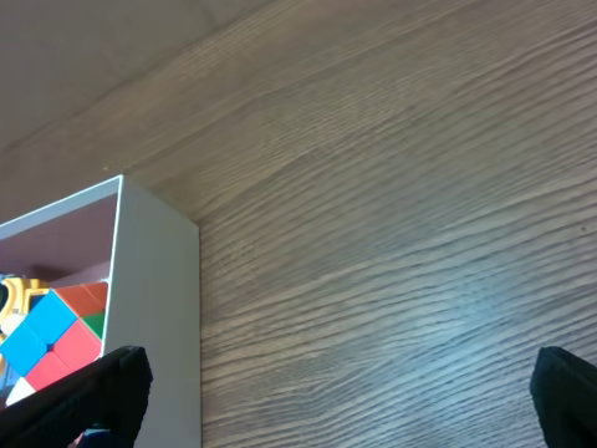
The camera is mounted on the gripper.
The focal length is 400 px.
Can you tell if the surface at (134, 367) is closer to the camera than the surface at (540, 324)?
Answer: yes
Can you tell if the surface at (265, 275) is closer to the camera than the surface at (179, 157)?
Answer: yes
Can you tell if the surface at (105, 198) is closer to the camera than the surface at (81, 110)?
Answer: yes
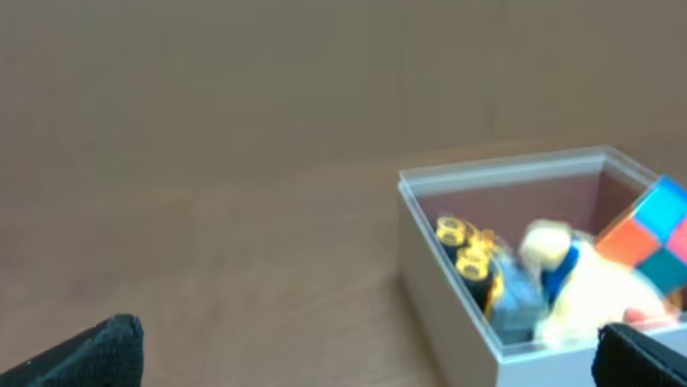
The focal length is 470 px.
Can you tell if the surface at (443, 329) is closer to the camera than the surface at (377, 180)?
Answer: yes
Can you tell if the surface at (149, 369) is closer to the camera than the surface at (632, 44)?
Answer: yes
Can you tell if the surface at (164, 160) is closer to the camera than the surface at (417, 282)?
Answer: no
